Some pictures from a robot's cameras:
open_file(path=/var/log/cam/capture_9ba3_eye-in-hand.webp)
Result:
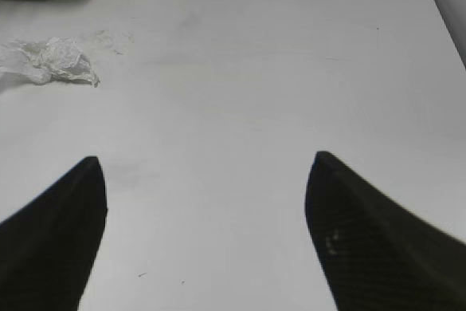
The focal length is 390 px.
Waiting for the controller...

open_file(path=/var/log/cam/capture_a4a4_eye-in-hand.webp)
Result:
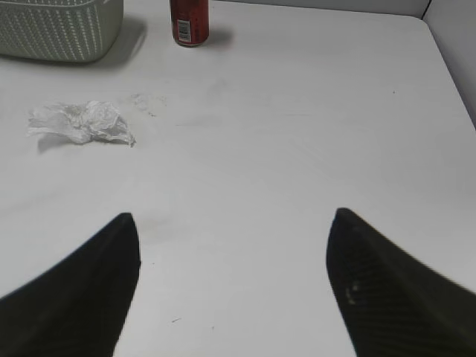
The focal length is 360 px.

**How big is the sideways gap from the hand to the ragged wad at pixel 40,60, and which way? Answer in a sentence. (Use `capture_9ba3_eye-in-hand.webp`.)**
Relative to the jaws, the side-to-side position of the ragged wad at pixel 40,60 is 17.7 cm left.

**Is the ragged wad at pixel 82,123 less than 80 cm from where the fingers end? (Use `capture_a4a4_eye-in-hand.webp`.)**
Yes

